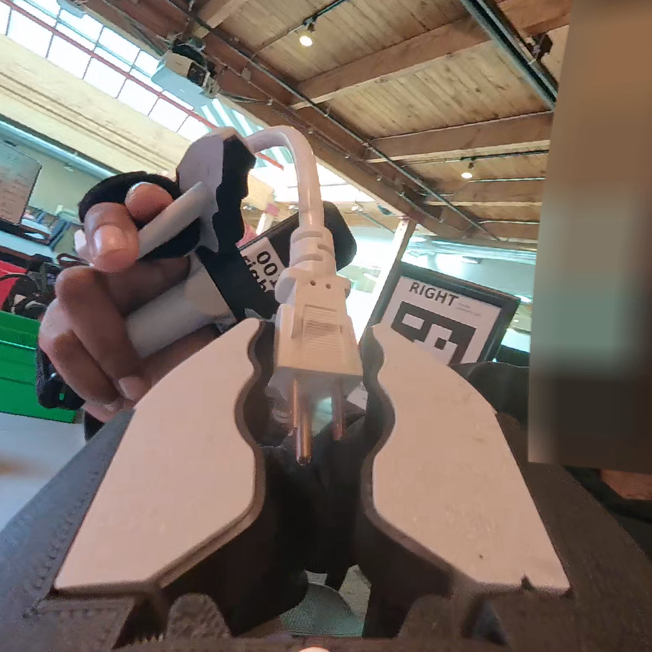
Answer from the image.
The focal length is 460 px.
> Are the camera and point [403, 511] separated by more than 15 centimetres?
nope
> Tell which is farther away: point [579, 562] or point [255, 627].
point [255, 627]
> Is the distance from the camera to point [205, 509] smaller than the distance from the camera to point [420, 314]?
yep
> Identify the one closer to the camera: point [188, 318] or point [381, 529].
point [381, 529]
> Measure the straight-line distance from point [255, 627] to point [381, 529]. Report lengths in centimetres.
about 41 centimetres
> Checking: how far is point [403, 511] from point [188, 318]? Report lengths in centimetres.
about 18 centimetres
